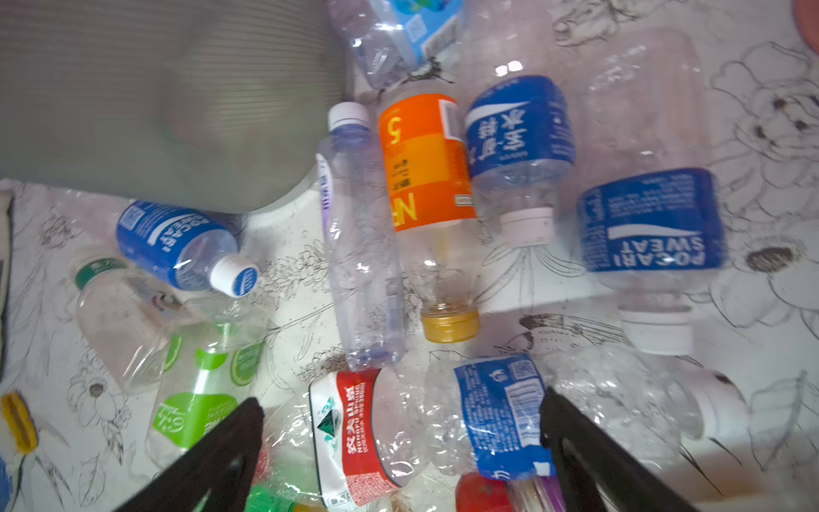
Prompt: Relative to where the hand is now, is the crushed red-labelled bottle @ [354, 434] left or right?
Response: left

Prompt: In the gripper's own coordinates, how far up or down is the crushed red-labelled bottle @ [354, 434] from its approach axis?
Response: 0.106 metres down

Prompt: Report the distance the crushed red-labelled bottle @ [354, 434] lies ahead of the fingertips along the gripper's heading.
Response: 0.062 metres

